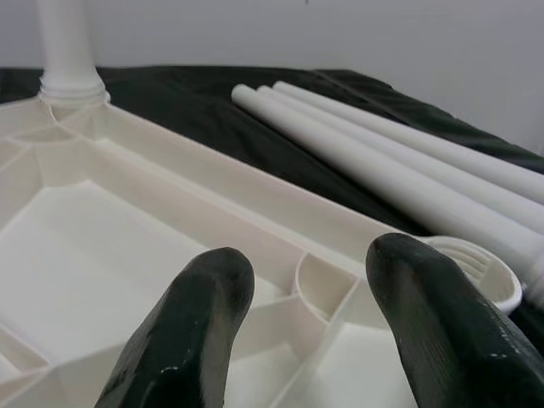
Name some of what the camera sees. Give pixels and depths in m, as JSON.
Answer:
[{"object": "empty socket", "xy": [476, 271], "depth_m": 0.222}]

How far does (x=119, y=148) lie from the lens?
1.014 ft

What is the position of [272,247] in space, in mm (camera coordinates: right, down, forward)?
(1, 24, 216)

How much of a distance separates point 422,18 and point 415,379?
0.865 meters

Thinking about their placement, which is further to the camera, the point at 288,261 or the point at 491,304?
the point at 288,261

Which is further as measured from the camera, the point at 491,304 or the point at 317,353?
the point at 317,353

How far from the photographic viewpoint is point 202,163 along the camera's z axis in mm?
279

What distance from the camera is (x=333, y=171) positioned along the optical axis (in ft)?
1.174

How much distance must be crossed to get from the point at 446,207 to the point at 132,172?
0.727ft

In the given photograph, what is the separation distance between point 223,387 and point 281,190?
0.181 m

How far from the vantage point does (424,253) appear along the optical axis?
81 mm

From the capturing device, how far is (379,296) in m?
0.095

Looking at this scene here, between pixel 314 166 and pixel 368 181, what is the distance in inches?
2.05

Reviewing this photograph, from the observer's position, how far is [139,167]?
25.9 cm

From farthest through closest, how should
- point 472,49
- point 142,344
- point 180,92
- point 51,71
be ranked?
point 472,49 → point 180,92 → point 51,71 → point 142,344

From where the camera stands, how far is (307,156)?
0.361 m

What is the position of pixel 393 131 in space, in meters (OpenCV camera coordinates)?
(0.126, -0.075, 0.395)

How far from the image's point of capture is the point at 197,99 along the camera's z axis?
1.482 feet
